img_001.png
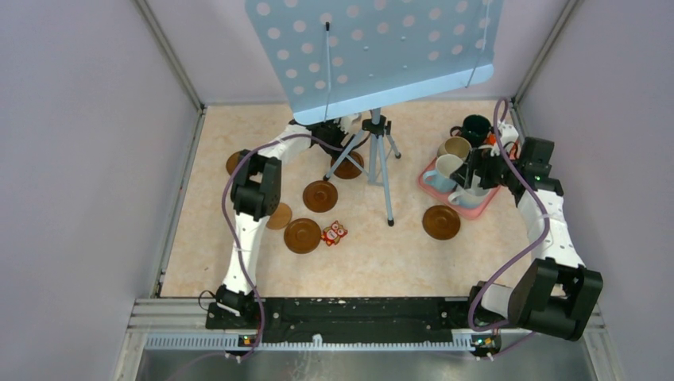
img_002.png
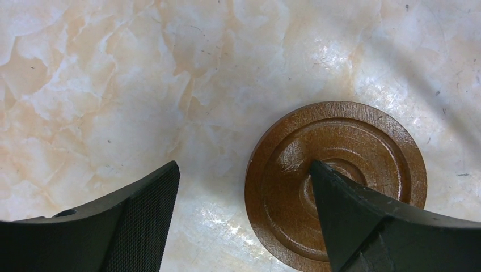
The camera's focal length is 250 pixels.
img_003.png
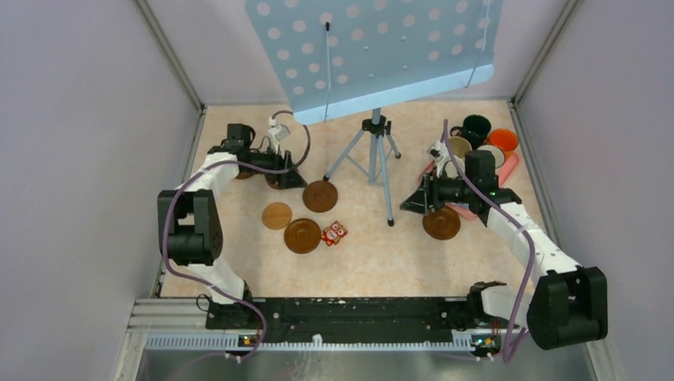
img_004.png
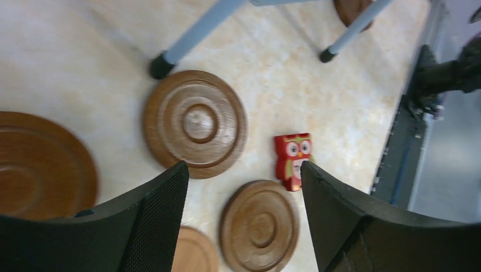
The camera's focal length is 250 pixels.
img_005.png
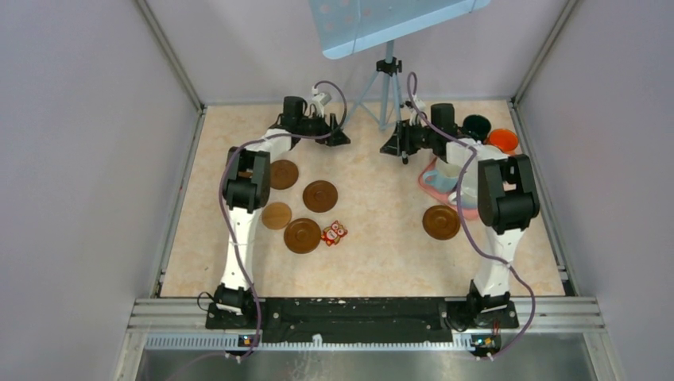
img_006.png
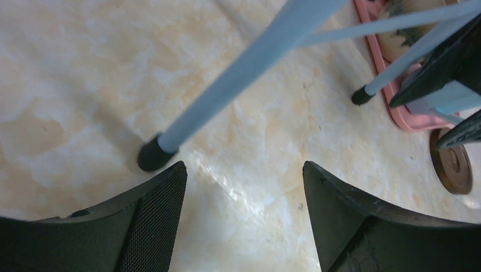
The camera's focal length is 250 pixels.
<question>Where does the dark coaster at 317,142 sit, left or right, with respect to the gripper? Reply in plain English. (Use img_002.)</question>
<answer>Right, judging by the image.</answer>
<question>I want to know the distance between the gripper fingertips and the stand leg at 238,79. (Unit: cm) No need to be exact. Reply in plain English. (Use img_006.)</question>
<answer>The gap is 6 cm.</answer>
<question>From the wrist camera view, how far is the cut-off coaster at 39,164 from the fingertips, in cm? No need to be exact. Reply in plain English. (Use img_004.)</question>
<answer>Around 15 cm to the cut-off coaster at 39,164.</answer>
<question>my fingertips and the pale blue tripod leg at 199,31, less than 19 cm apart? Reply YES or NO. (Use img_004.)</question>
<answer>YES</answer>
